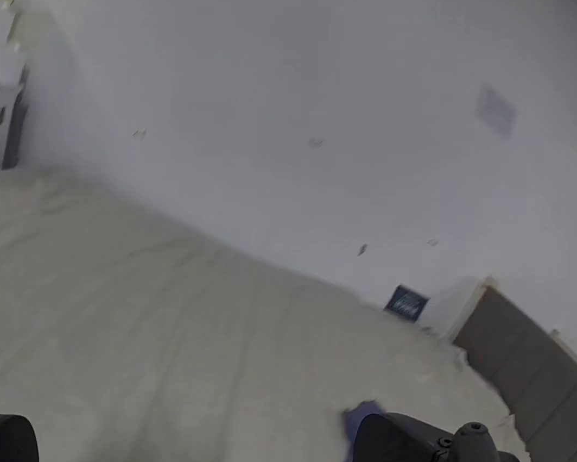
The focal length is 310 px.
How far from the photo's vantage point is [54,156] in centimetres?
106.6

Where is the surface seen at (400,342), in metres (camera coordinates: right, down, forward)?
(0.399, 0.355, 0.979)

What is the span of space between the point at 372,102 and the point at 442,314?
0.933m

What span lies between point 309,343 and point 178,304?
32.1 centimetres

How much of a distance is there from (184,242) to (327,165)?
23.22 inches

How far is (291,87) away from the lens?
1.073 meters

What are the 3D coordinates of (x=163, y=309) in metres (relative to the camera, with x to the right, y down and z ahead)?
(-0.242, 0.154, 0.551)

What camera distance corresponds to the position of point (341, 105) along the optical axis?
1096 mm

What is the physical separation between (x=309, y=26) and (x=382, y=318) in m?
1.104

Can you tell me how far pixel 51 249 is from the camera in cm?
53.1

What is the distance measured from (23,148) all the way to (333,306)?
1.519m

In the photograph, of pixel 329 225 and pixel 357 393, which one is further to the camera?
pixel 329 225

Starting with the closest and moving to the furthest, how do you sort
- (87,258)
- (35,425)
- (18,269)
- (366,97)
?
(35,425)
(18,269)
(87,258)
(366,97)

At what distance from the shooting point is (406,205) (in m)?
1.189

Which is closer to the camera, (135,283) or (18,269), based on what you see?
(18,269)

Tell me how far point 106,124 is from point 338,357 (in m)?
1.184

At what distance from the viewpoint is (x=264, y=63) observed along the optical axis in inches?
41.25

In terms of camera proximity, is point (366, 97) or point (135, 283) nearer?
point (135, 283)

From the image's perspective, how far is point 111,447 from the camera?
25.0 centimetres

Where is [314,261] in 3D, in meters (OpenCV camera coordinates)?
(0.105, 0.116, 1.223)

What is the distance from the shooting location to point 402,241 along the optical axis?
48.10 inches

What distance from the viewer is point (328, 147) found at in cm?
113.0

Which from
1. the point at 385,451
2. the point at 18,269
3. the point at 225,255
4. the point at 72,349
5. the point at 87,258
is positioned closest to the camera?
the point at 385,451
